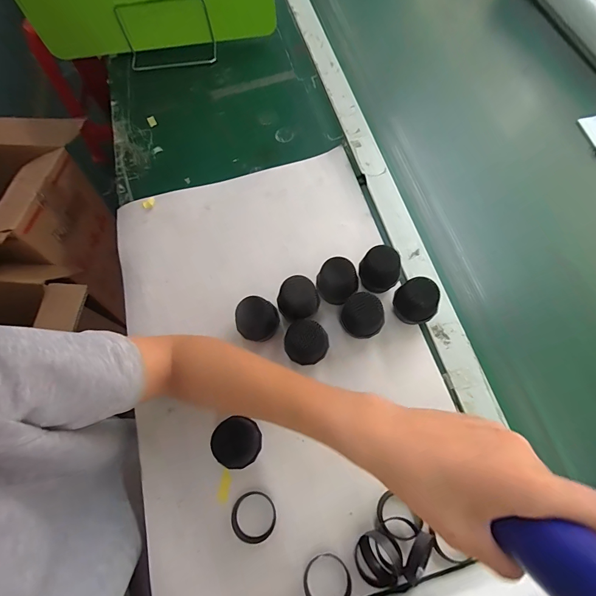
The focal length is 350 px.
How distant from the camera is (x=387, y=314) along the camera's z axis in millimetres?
418

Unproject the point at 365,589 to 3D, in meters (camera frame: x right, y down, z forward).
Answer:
(0.063, 0.271, 0.321)

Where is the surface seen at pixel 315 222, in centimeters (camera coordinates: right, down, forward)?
(2.4, -10.3, 46.9)

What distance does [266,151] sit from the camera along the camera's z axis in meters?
0.523

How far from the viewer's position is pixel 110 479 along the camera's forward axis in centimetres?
39.3

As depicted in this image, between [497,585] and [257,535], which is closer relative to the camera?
[497,585]

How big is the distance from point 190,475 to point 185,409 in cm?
7.0

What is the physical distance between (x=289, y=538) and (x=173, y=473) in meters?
0.140

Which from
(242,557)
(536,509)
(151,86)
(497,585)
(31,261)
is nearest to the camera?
(536,509)

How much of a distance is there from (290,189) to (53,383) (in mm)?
369

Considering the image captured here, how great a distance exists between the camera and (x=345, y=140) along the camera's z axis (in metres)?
0.519

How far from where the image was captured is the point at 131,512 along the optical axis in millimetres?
382

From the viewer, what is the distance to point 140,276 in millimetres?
452

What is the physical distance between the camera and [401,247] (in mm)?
458

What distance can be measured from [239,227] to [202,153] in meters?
0.151

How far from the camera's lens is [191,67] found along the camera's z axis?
62.5cm

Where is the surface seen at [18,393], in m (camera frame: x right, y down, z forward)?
(-0.181, 0.062, 0.224)

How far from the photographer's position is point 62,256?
849mm

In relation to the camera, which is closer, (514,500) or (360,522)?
(514,500)

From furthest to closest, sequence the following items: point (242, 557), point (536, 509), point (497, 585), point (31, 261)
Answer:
1. point (31, 261)
2. point (242, 557)
3. point (497, 585)
4. point (536, 509)

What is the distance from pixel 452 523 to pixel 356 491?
177mm

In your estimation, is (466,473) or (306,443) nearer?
(466,473)

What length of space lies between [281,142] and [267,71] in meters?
0.151
